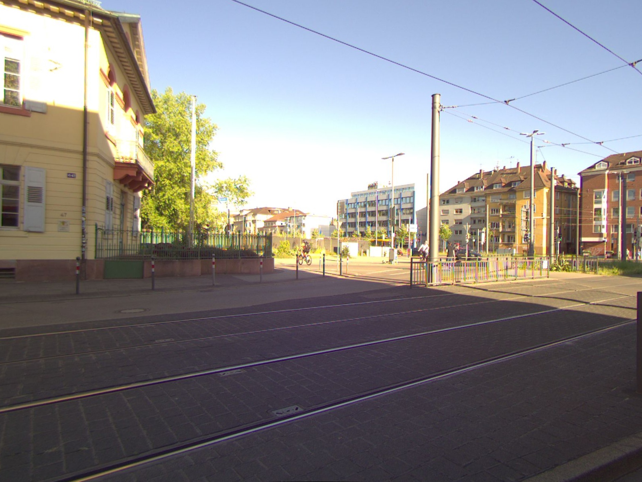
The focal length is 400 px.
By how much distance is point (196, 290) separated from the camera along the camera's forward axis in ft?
38.3

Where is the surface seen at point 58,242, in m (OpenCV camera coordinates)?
(-8.90, 0.06, 13.36)

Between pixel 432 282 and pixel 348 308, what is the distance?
5.94 m

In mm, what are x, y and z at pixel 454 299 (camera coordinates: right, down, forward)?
(3377, 1413, 10047)

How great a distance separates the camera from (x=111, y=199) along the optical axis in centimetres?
1655

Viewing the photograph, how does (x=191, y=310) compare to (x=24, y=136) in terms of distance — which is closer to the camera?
(x=191, y=310)

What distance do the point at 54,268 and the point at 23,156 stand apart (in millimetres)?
3641

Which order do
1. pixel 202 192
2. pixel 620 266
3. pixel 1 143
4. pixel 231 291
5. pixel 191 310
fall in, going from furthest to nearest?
pixel 202 192, pixel 620 266, pixel 1 143, pixel 231 291, pixel 191 310

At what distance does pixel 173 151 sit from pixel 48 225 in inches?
1763

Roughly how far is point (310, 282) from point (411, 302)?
540cm

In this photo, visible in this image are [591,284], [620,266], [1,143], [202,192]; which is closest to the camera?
[1,143]

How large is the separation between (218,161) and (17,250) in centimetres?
5081

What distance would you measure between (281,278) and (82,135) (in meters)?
8.52

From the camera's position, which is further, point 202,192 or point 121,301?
point 202,192

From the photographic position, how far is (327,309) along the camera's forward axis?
8.23 meters

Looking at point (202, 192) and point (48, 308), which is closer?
point (48, 308)

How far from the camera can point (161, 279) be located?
13.6 metres

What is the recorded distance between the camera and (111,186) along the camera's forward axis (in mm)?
16510

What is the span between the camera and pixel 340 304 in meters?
8.93

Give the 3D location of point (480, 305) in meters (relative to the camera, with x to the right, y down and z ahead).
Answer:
(3.58, 1.38, 8.90)

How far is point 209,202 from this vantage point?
6082cm

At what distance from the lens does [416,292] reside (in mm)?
11220

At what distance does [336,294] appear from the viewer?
10.2 m
